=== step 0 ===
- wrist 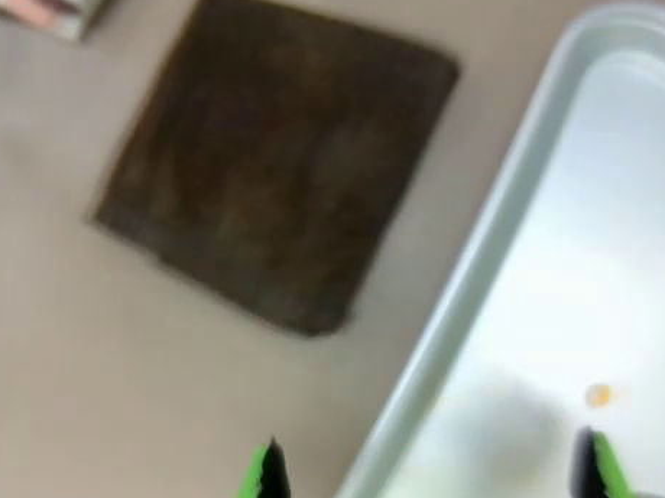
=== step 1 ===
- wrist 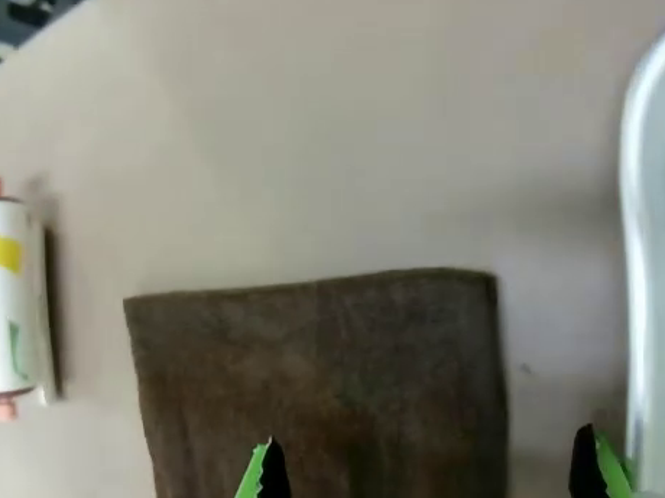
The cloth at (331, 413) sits 17 cm from the camera.
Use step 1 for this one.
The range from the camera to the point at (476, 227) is 16 cm.
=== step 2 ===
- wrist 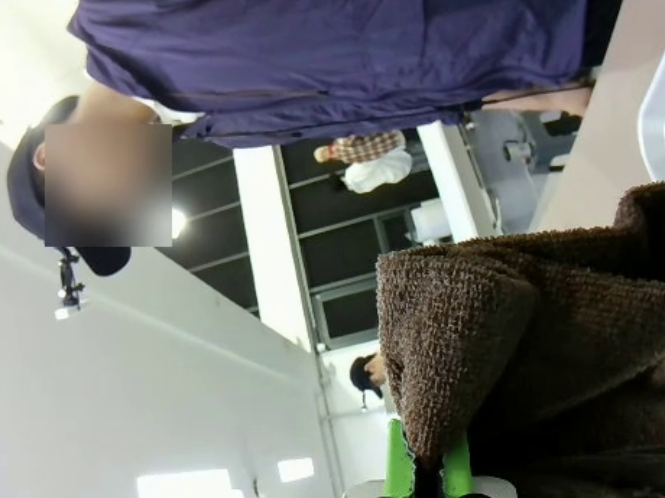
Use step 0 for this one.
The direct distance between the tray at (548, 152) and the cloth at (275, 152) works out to 13 cm.
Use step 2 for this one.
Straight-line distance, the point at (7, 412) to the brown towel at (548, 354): 201 cm.
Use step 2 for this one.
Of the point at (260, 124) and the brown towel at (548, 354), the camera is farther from the point at (260, 124).
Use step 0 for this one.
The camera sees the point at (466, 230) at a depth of 24 cm.
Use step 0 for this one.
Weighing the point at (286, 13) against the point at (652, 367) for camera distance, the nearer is the point at (652, 367).
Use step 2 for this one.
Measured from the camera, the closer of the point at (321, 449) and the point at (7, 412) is the point at (7, 412).
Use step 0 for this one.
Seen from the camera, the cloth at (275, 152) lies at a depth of 26 cm.
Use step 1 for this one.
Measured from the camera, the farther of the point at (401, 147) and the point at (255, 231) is the point at (255, 231).
